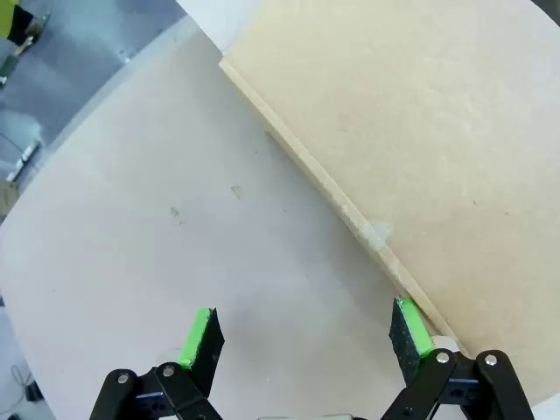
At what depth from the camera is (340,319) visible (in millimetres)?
230

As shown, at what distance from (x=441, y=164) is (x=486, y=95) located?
34 mm

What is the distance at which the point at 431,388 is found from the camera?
74 millimetres

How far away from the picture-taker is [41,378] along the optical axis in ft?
0.925

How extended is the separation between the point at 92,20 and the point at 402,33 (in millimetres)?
2072

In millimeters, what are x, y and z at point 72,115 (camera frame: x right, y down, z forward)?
(-1077, -513, 1346)

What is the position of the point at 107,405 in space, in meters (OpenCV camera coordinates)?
(-0.055, 0.060, 0.077)

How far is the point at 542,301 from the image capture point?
0.097m

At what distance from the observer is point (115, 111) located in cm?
29.7

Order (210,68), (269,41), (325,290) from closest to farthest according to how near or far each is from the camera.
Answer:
(269,41) < (325,290) < (210,68)

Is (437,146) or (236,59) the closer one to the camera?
(437,146)

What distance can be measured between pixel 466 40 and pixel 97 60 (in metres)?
1.803

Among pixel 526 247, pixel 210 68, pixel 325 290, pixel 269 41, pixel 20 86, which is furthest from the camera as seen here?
pixel 20 86

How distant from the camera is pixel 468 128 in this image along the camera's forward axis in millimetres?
104

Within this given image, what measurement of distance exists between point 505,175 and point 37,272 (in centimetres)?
43.3

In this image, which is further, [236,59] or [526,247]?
[236,59]

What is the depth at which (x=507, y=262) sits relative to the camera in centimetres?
10.3

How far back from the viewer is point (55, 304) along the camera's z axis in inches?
11.25

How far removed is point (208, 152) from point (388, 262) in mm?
190

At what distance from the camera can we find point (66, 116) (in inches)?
53.41

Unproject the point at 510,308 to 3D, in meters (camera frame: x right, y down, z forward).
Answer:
(0.098, 0.040, 0.106)

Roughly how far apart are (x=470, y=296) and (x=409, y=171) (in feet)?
0.195
